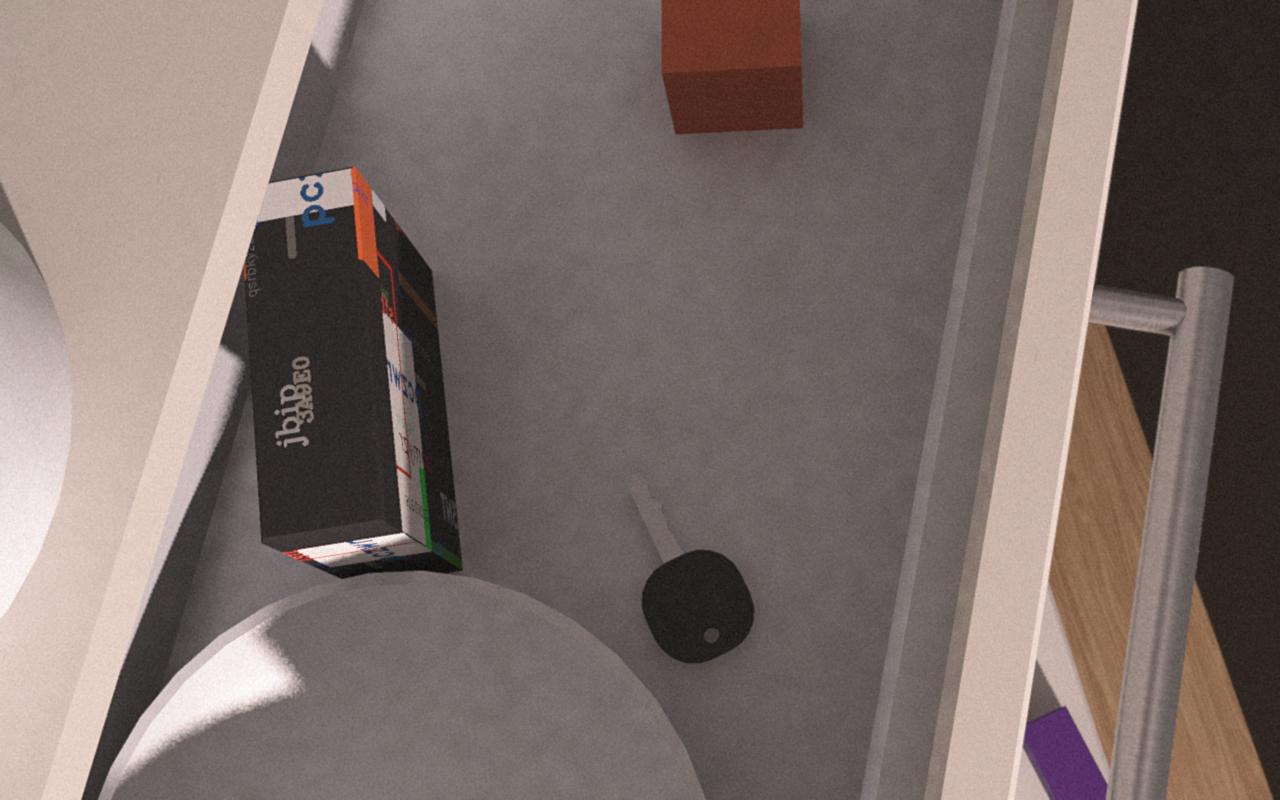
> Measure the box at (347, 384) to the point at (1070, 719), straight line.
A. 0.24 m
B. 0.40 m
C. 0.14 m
B
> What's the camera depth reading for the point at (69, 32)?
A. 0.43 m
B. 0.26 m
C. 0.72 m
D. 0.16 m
B
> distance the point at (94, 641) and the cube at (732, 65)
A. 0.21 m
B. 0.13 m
A
